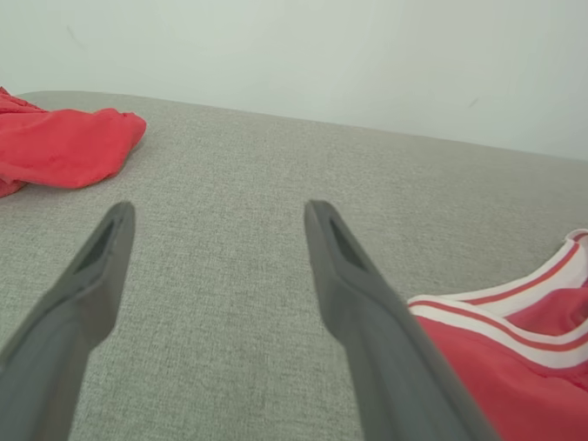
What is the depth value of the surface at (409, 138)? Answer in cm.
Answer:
46.4cm.
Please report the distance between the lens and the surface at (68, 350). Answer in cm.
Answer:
6.7cm from the camera.
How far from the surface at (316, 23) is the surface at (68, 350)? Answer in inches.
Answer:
~23.2in
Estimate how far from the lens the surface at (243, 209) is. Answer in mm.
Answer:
It's 295mm away.
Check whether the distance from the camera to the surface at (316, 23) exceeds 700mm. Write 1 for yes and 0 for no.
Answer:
0
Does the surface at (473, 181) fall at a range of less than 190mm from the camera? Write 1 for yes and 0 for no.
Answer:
0
